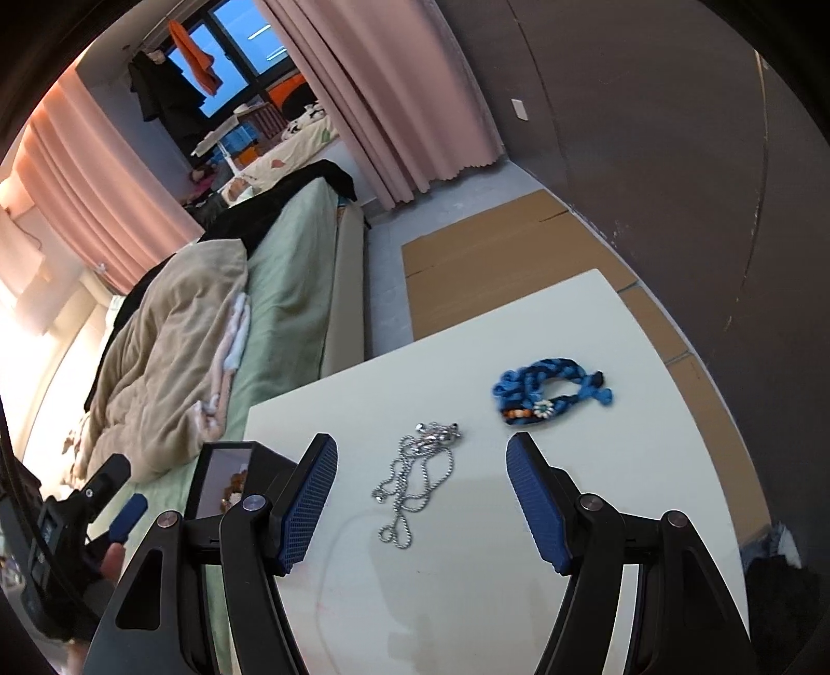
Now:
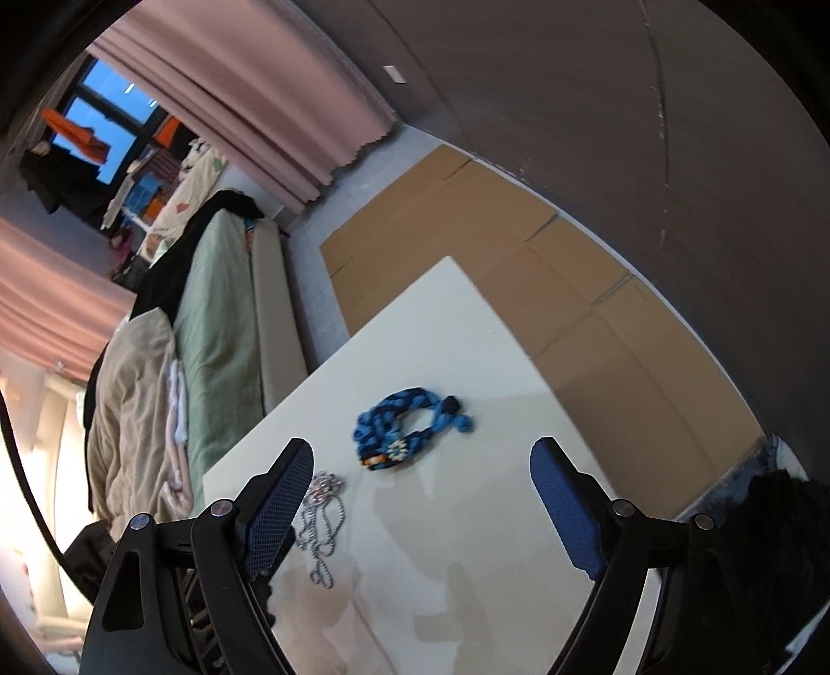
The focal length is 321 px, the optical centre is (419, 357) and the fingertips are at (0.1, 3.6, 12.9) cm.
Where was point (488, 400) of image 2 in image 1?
[627, 385]
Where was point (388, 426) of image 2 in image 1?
[536, 386]
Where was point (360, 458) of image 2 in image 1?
[502, 409]
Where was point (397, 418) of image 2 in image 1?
[545, 381]
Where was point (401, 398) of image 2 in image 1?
[554, 364]
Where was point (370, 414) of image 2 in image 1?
[520, 372]
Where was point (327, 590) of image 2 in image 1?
[401, 550]
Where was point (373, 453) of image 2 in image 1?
[518, 407]
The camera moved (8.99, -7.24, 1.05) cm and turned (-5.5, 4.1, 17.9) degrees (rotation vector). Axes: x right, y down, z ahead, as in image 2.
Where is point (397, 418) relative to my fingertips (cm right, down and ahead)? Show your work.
Match in image 1: (545, 381)
Lens distortion: small
With the camera's turn undone = (545, 381) rotated by (5.5, -4.1, -17.9) degrees = (516, 315)
Parallax in x = 516 - 397 = 119 px
Pixels from centre = 516 - 419 = 97 px
Depth = (focal length * move right - pixels from centre * move ahead) / parallax = (321 * 8.99 - 97 * 1.05) / 119 = (2885.79 - 101.85) / 119 = 2783.94 / 119 = 23.4 cm
Right of the camera = (x - centre x) * depth / focal length = (397 - 419) * 23.4 / 321 = -1.6 cm
Down from the camera = (y - centre y) * depth / focal length = (418 - 357) * 23.4 / 321 = 4.4 cm
Offset = (right, down, depth) - fingertips = (-1.6, 4.4, 23.4) - (0.1, 3.6, 12.9) = (-1.7, 0.8, 10.5) cm
Between the fingers? no
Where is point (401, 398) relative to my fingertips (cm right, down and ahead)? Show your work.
Match in image 1: (554, 364)
Lens distortion: too large to triangulate
Depth ~ 21.6 cm
Right of the camera = (x - centre x) * depth / focal length = (401 - 419) * 21.6 / 321 = -1.2 cm
Down from the camera = (y - centre y) * depth / focal length = (398 - 357) * 21.6 / 321 = 2.8 cm
Offset = (right, down, depth) - fingertips = (-1.2, 2.8, 21.6) - (0.1, 3.6, 12.9) = (-1.3, -0.8, 8.7) cm
Between the fingers? no
